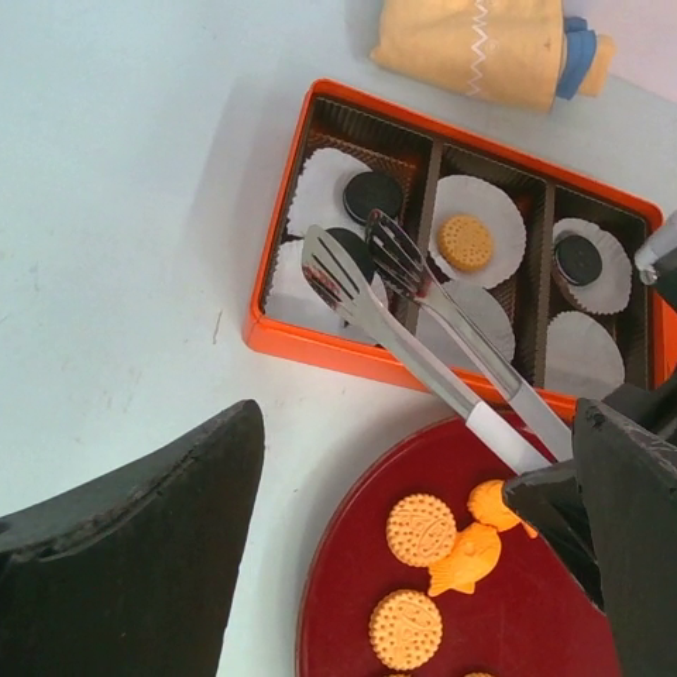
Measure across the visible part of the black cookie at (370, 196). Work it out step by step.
True span ≈ 4.7 cm
Endpoints: (345, 201), (401, 190)
Span in pixels = √((401 − 345)² + (201 − 190)²) = 57 px
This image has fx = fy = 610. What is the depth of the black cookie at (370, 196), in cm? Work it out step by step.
Distance = focal length × true span / span in pixels = 610 × 4.7 / 57 = 50.3 cm
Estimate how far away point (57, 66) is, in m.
0.432
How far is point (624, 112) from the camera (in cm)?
64.0
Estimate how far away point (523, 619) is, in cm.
43.3
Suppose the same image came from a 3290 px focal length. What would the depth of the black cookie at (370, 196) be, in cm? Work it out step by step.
Distance = focal length × true span / span in pixels = 3290 × 4.7 / 57 = 271.3 cm
